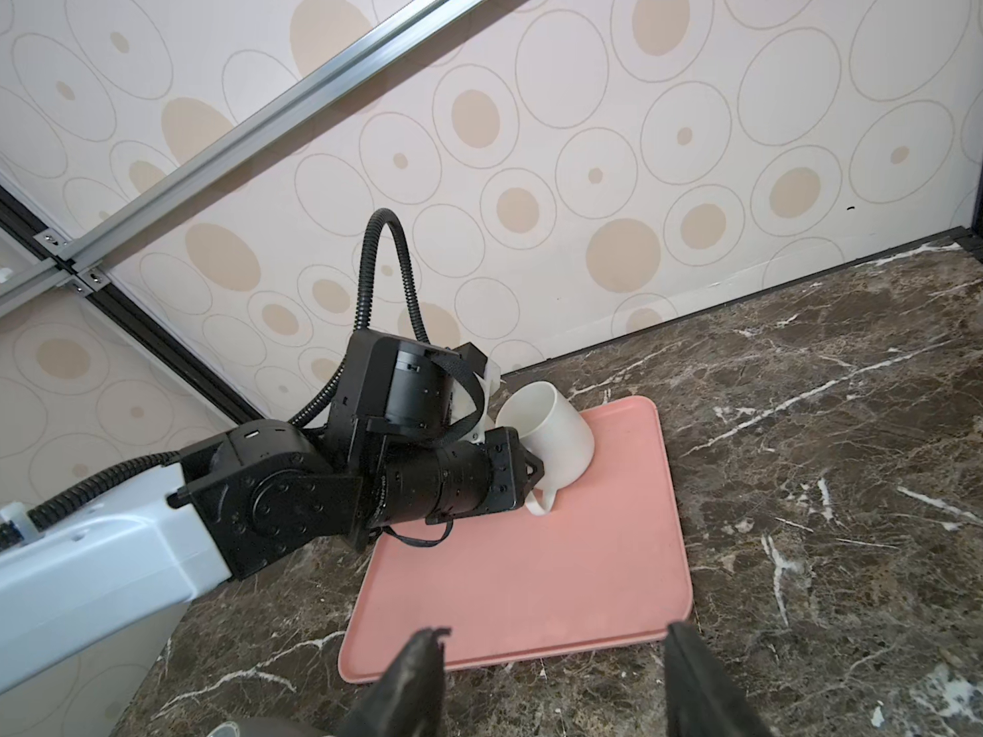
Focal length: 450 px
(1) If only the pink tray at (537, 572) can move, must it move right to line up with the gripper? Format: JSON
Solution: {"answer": true}
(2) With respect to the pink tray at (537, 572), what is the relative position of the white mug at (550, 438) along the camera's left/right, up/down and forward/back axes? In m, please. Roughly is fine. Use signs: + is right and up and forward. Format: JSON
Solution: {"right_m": 0.01, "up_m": 0.12, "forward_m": 0.03}
